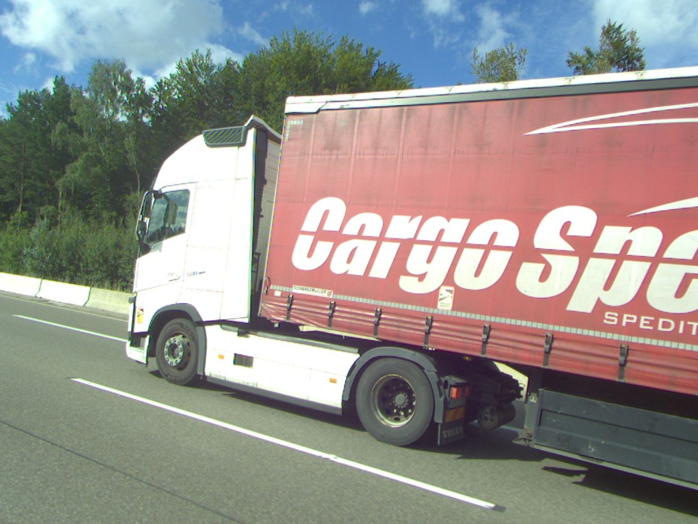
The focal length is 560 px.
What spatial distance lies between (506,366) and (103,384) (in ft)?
18.2

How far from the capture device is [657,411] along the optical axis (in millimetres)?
5332

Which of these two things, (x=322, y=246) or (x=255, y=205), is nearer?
(x=322, y=246)

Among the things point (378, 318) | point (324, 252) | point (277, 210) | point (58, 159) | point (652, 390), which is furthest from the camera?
point (58, 159)

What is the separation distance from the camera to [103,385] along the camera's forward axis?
24.3 ft

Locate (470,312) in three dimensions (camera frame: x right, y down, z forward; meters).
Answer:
(1.31, 0.53, 5.98)

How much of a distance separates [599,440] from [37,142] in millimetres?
66216

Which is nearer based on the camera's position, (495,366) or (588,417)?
(588,417)

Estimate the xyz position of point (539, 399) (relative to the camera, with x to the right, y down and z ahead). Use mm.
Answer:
(2058, 1427, 5926)

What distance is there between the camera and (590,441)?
217 inches

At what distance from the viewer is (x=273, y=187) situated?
7.76 m

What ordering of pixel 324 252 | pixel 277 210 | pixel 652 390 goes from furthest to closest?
pixel 277 210 → pixel 324 252 → pixel 652 390

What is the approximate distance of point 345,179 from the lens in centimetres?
704

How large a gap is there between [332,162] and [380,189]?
0.82 meters

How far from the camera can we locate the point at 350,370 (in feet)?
21.9

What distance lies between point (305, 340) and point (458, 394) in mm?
2245

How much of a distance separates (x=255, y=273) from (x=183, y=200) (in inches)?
60.8

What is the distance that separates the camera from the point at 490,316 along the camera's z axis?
6.06 metres

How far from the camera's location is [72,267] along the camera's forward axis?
162 feet

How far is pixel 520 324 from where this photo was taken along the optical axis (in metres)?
5.75

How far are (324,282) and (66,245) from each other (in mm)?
49643

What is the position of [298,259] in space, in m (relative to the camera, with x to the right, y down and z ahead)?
(-0.67, -0.03, 7.31)

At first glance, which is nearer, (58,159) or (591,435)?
(591,435)
